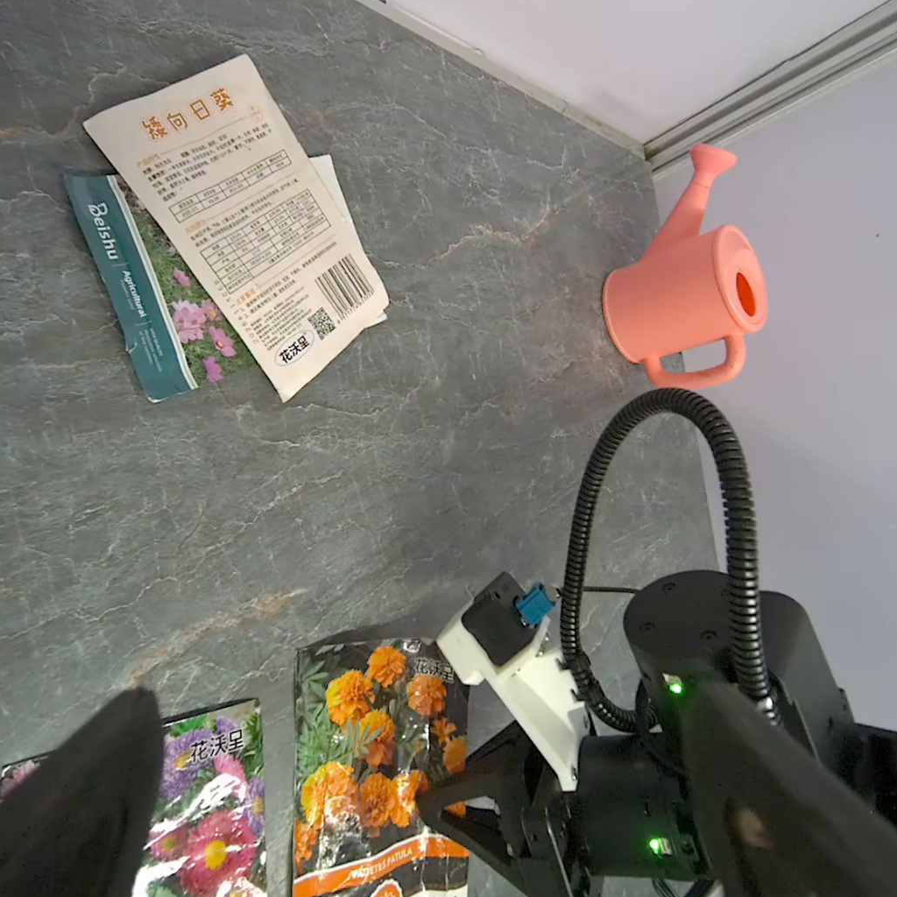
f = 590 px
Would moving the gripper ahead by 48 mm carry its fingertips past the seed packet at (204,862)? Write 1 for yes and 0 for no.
0
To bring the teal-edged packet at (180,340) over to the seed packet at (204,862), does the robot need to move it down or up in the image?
Down
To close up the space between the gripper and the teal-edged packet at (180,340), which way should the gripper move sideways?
Left
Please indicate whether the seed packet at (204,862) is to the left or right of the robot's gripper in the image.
Left
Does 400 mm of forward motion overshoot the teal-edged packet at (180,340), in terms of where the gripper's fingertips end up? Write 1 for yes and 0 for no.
1
